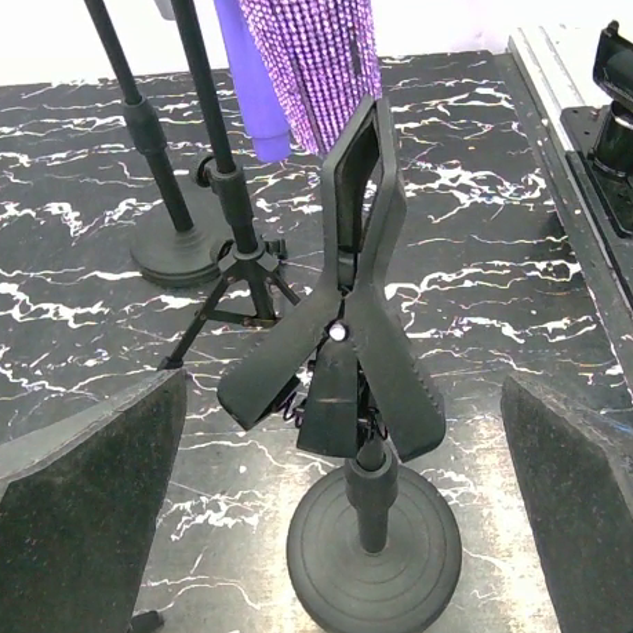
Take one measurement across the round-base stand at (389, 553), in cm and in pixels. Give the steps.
Actual size ≈ 11.0 cm
Edges: (287, 548), (461, 557)
Apparent size = √((461 − 287)² + (557 − 548)²) = 174 px
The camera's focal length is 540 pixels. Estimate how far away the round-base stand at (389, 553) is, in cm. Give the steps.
Distance from the camera = focal length × actual size ÷ apparent size = 540 × 11.0 ÷ 174 = 34.1 cm
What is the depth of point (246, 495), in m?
0.368
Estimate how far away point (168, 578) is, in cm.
33.8
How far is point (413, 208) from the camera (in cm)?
52.8
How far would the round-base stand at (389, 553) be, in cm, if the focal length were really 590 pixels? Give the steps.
Distance from the camera = focal length × actual size ÷ apparent size = 590 × 11.0 ÷ 174 = 37.3 cm
